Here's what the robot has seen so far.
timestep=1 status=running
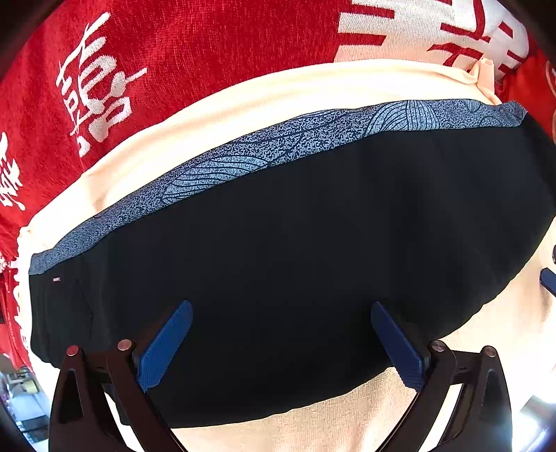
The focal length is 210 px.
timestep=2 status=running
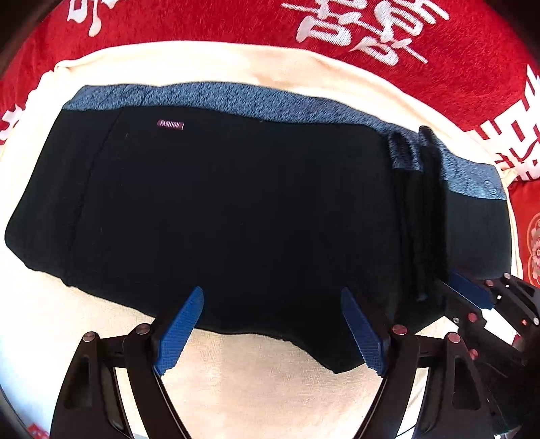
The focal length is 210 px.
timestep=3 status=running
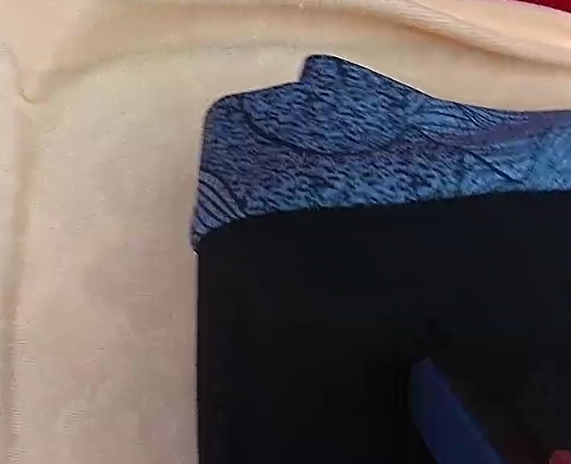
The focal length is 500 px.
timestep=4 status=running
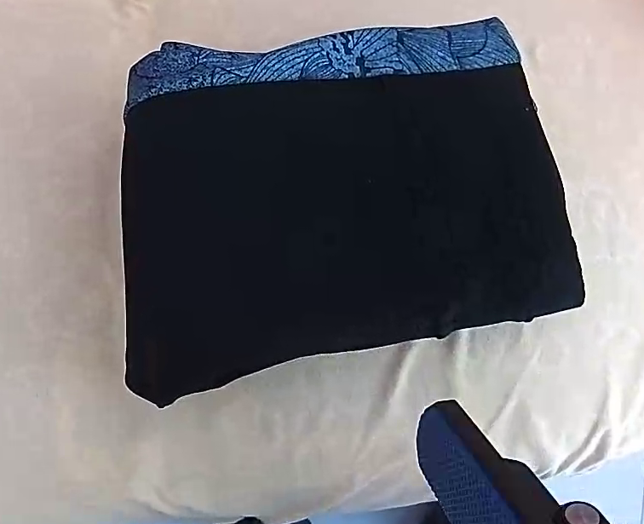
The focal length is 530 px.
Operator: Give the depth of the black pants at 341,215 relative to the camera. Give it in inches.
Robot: About 11.4 inches from the camera.
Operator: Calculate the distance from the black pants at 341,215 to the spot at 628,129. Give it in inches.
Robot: Looks like 12.1 inches.
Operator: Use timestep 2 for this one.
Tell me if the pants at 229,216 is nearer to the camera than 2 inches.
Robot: nope
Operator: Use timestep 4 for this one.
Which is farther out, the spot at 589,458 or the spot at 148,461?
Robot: It's the spot at 589,458.
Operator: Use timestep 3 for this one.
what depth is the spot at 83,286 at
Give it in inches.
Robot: Close to 6.4 inches.
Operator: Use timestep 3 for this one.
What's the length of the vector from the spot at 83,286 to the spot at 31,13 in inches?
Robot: Just about 4.2 inches.
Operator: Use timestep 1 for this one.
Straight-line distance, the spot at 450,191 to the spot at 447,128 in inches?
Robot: roughly 3.2 inches
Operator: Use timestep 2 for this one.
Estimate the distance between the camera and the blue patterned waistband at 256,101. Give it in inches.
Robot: That's 5.9 inches.
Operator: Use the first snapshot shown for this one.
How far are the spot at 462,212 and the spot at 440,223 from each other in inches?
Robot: ~1.1 inches
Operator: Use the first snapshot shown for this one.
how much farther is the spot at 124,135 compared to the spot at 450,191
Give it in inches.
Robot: Roughly 4.2 inches.
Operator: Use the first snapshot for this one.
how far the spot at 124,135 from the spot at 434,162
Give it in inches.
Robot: Around 15.6 inches.
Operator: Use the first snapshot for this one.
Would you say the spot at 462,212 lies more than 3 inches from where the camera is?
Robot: yep
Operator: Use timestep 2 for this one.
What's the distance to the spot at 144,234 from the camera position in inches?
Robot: 4.6 inches or so.
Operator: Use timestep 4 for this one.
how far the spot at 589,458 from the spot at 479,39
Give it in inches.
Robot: Around 13.6 inches.
